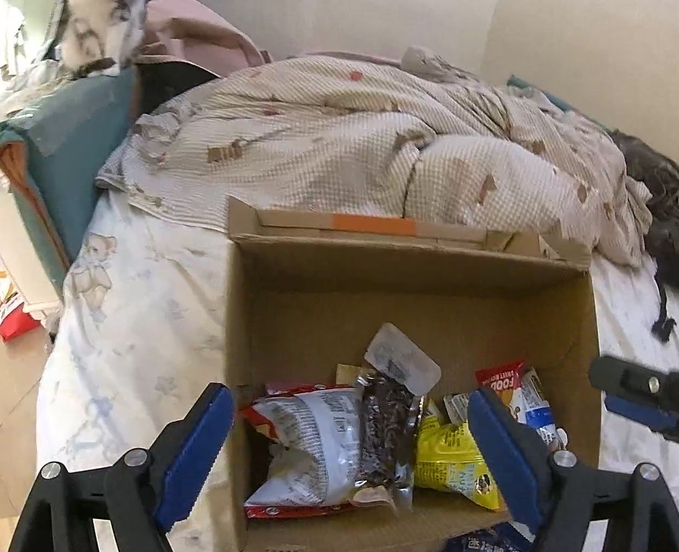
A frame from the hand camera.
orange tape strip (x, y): (374, 224)
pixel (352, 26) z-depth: 121 cm.
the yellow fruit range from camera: Not in frame.
